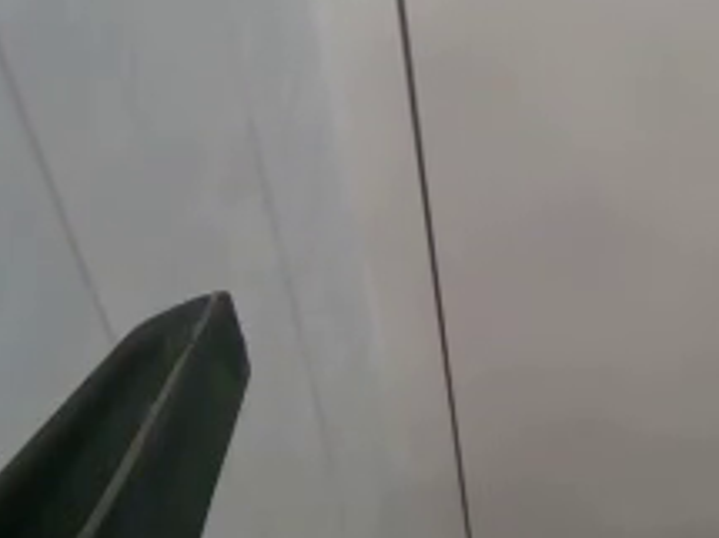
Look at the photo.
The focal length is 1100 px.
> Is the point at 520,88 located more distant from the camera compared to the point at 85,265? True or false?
true
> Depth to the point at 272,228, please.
I'd say 364 mm.
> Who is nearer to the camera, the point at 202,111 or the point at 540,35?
I'd say the point at 202,111.
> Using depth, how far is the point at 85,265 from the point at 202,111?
Roughly 80 mm.
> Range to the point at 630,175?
Looks like 432 mm.
